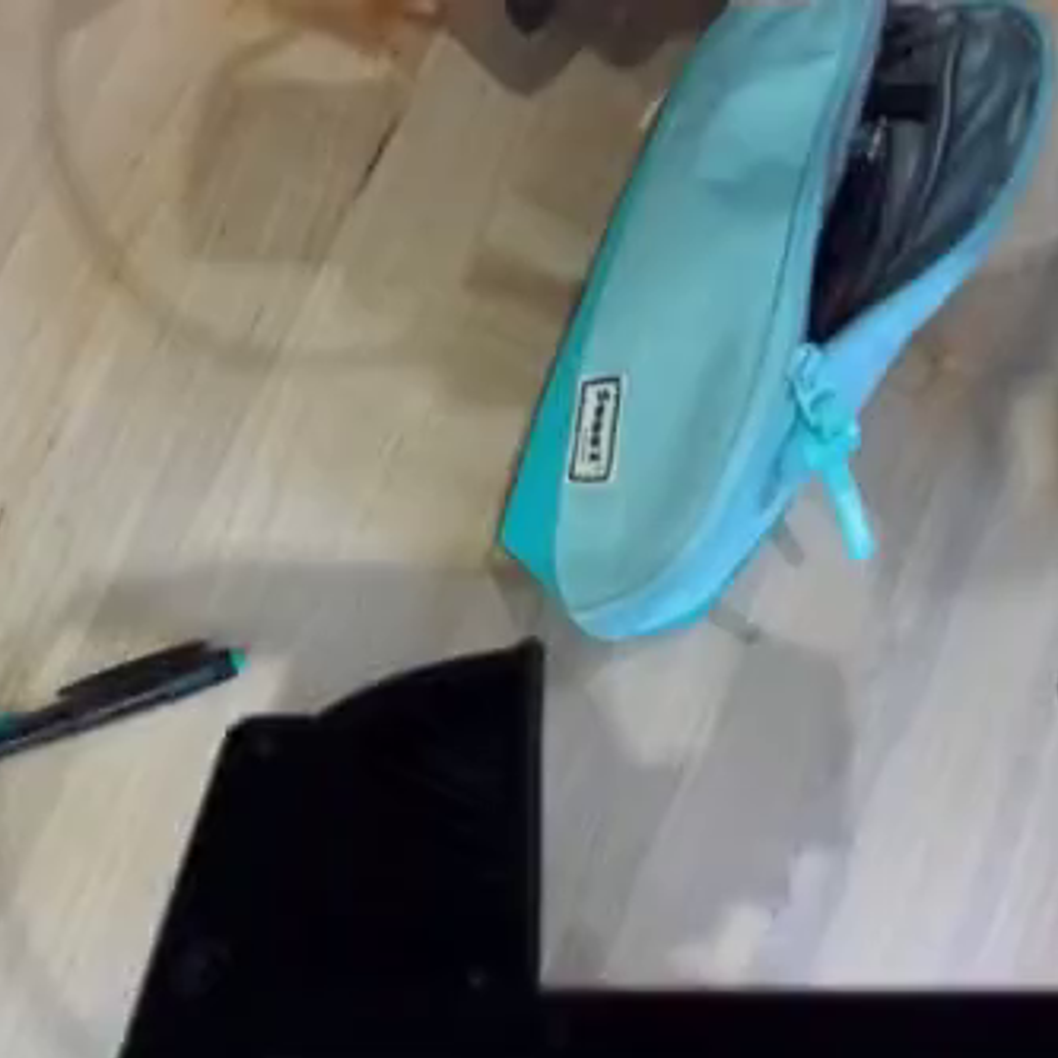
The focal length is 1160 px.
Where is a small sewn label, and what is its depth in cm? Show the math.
Position in the image: (595, 430)
Edges: (590, 482), (599, 378)
Apparent size = √((599 - 590)² + (482 - 378)²) = 104 px
Actual size ≈ 3.2 cm
Depth = focal length · actual size / apparent size = 1160 · 3.2 / 104 = 35.7 cm
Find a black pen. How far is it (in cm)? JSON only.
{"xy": [163, 678], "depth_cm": 36.3}
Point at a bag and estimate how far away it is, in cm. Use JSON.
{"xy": [834, 163], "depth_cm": 33.0}
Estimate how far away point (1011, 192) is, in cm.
33.4
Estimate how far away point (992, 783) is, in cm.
40.8
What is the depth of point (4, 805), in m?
0.361
